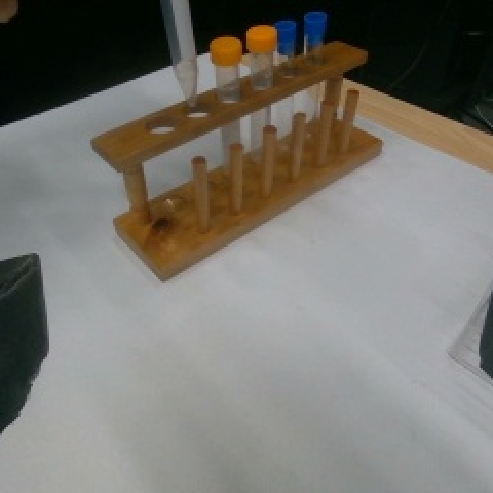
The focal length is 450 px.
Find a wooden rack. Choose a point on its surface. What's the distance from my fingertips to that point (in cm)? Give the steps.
Where the fingertips would meet: at (252, 271), depth ≈ 11.2 cm
Wooden rack: at (177, 226), depth ≈ 32.7 cm
Forward = object depth - fingertip depth = 32.7 - 11.2 = 21.5 cm
Right of the fingertips ≈ -3.7 cm
Down from the fingertips ≈ -2.0 cm
Distance = √(forward² + right² + down²) = √(21.5² + (-3.7)² + (-2.0)²) = 21.9 cm
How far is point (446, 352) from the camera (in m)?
0.26
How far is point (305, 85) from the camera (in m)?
0.34
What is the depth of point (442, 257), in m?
0.32
